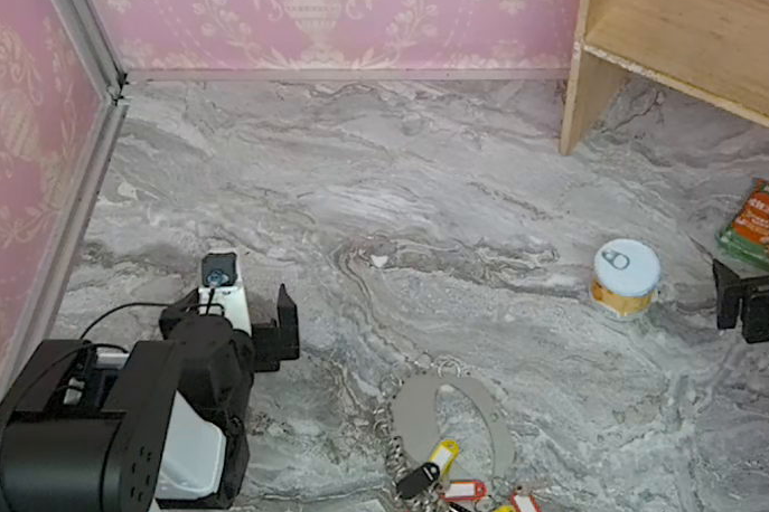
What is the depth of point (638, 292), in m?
0.939
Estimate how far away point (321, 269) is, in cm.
102.6
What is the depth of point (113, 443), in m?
0.482
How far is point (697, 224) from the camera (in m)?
1.061
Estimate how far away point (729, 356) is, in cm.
94.7
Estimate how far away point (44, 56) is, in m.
1.118
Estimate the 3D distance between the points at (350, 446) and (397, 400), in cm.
6.9
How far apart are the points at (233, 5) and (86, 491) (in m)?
0.821
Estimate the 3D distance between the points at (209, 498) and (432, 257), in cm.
41.6
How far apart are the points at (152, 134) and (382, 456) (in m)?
0.577
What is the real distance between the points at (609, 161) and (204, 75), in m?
0.621
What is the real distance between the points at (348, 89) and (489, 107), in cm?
20.9
